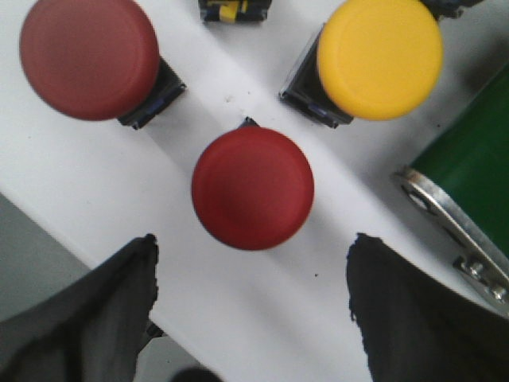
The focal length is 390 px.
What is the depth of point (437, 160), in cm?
13.3
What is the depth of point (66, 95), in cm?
11.0
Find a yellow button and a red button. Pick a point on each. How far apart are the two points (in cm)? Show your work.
Yellow button: at (380, 53), depth ≈ 11.6 cm
Red button: at (253, 187), depth ≈ 11.8 cm
Difference in the image plane ≈ 5.5 cm
Depth difference = 11.8 - 11.6 = 0.2 cm
Total distance = √(difference in the image plane² + depth difference²) = √(5.5² + 0.2²) = 5.5 cm
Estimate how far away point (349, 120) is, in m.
0.159
